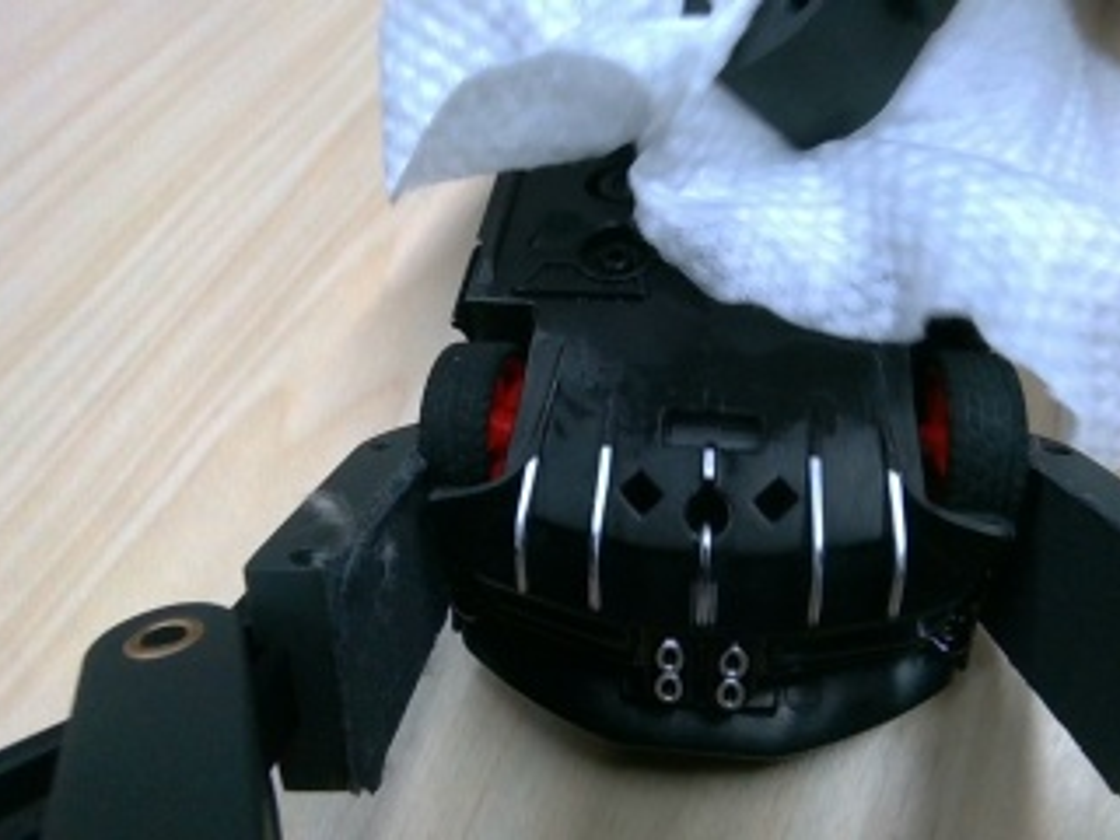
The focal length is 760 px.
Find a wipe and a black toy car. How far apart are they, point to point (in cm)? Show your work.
Wipe: at (1055, 204), depth ≈ 9.0 cm
Black toy car: at (719, 530), depth ≈ 7.2 cm
Offset in the image plane ≈ 5.5 cm
Depth offset = 9.0 - 7.2 = 1.8 cm
Total distance = √(offset in the image plane² + depth offset²) = √(5.5² + 1.8²) = 5.8 cm
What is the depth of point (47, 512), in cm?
13.5
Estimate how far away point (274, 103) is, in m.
0.191
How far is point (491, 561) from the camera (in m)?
0.077
